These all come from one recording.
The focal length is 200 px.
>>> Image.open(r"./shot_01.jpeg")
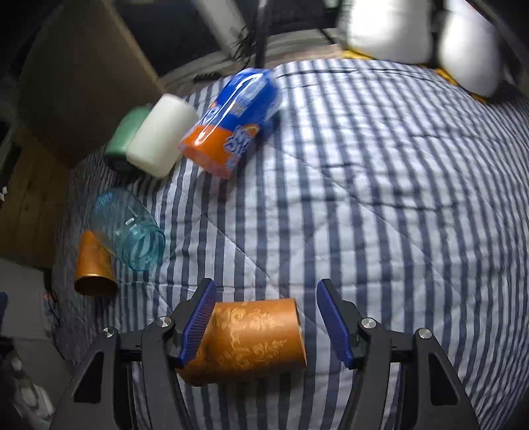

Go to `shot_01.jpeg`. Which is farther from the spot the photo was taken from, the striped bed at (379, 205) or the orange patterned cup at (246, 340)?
striped bed
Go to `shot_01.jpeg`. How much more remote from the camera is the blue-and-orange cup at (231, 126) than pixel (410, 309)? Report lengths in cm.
4.1
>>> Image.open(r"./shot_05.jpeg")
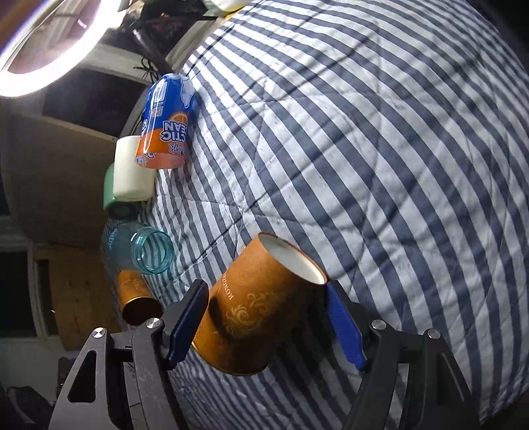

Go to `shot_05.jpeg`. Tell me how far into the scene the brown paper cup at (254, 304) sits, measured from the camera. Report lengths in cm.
10.8
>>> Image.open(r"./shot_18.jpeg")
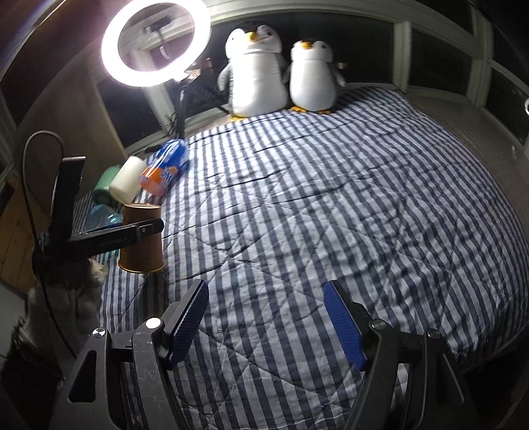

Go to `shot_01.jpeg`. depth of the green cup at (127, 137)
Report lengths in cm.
23.2
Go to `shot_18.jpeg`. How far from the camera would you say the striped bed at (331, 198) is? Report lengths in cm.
30.4
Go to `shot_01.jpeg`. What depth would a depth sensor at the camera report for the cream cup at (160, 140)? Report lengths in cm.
20.7
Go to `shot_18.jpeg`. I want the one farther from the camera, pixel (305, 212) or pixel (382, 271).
pixel (305, 212)
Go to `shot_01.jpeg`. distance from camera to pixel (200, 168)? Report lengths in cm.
23.7
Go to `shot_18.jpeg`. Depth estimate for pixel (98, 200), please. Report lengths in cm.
39.0
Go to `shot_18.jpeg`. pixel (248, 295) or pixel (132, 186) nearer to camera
pixel (248, 295)
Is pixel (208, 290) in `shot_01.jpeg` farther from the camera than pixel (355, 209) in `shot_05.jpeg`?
no
